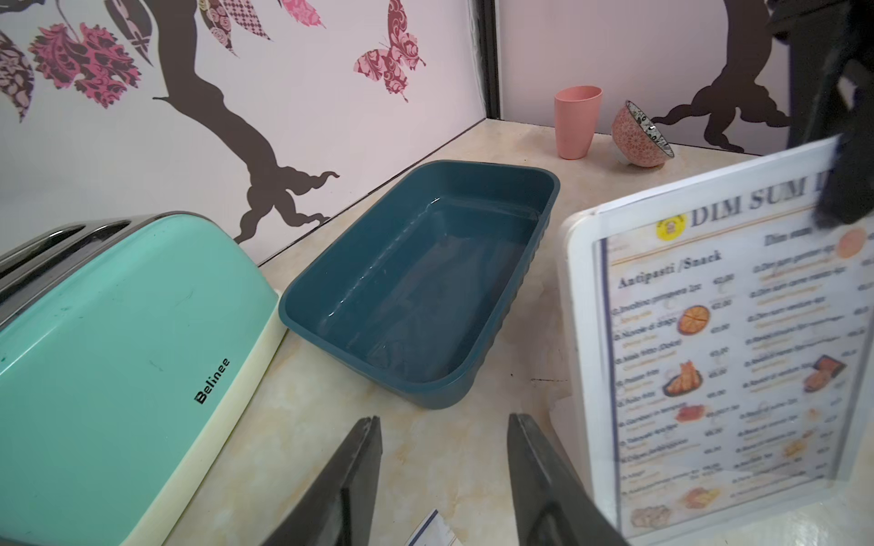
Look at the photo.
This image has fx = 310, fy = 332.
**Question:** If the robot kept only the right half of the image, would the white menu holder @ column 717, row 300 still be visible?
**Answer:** yes

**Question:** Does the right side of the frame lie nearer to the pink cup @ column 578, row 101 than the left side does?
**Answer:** yes

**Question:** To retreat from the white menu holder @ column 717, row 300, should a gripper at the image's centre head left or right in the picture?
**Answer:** left

